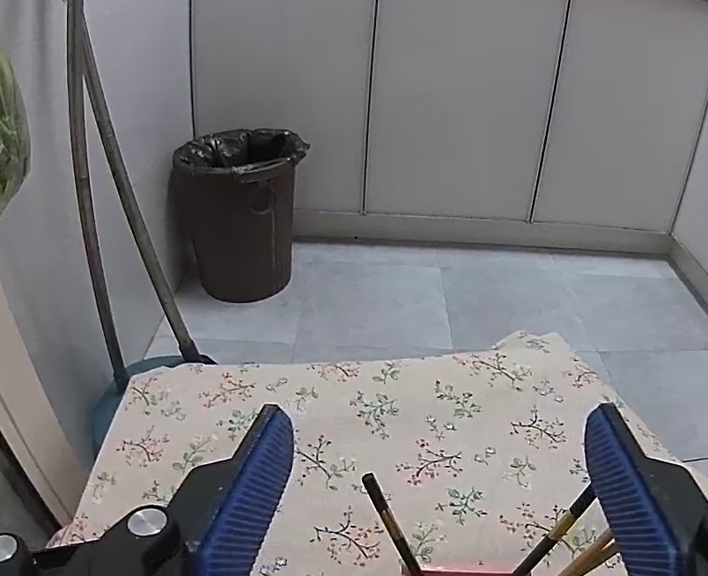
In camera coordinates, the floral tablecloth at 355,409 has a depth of 51.3 centimeters.
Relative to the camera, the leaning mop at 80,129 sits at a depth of 54.3 centimeters.
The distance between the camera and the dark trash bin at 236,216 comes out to 101.9 centimeters.
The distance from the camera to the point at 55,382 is 65.4 centimeters.
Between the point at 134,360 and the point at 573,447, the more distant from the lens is the point at 134,360.
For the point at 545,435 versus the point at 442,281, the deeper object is the point at 442,281.
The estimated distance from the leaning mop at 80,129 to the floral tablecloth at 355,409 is 43.1 centimeters.
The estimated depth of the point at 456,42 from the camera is 104.6 centimeters.
